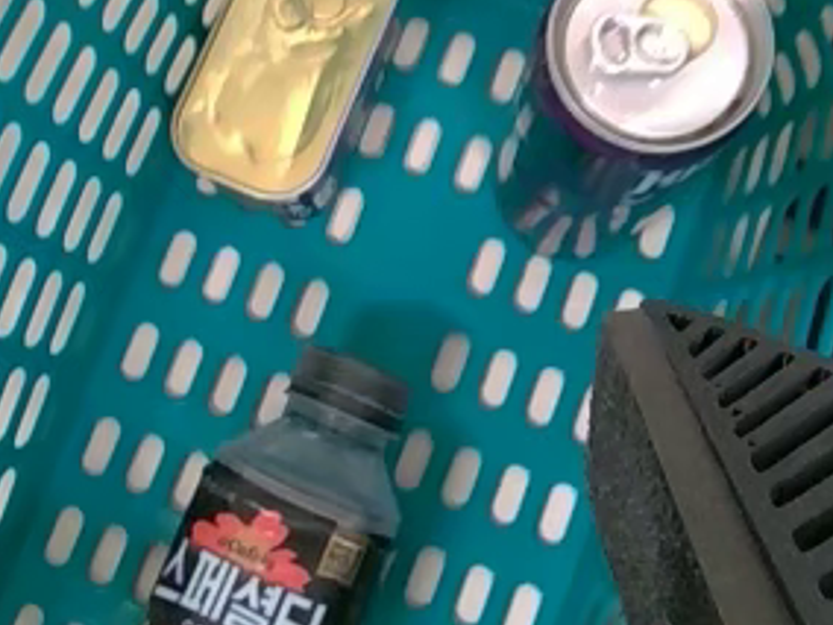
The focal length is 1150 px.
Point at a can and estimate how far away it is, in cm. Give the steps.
Position in the image: (652, 54)
Endpoints: (547, 17), (698, 169)
Apparent size = √((698 − 547)² + (169 − 17)²) = 214 px
Physical size ≈ 5.3 cm
Distance from the camera = focal length × physical size / apparent size = 1150 × 5.3 / 214 = 28.5 cm
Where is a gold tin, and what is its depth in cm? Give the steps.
Position in the image: (288, 68)
Endpoints: (213, 30), (368, 90)
Apparent size = √((368 − 213)² + (90 − 30)²) = 166 px
Physical size ≈ 5.8 cm
Distance from the camera = focal length × physical size / apparent size = 1150 × 5.8 / 166 = 40.2 cm
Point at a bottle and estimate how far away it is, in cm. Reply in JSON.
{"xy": [274, 561], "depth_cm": 34.5}
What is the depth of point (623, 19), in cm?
28.0
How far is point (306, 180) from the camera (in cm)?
38.5
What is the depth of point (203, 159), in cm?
38.9
